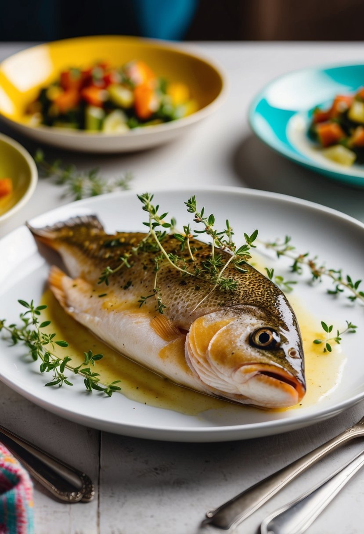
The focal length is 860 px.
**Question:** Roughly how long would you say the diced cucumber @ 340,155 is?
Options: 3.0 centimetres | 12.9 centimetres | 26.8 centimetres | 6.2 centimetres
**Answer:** 3.0 centimetres

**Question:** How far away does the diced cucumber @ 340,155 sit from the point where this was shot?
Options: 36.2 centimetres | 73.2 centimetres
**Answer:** 73.2 centimetres

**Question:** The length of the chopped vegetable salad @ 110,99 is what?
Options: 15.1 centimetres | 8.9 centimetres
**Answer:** 15.1 centimetres

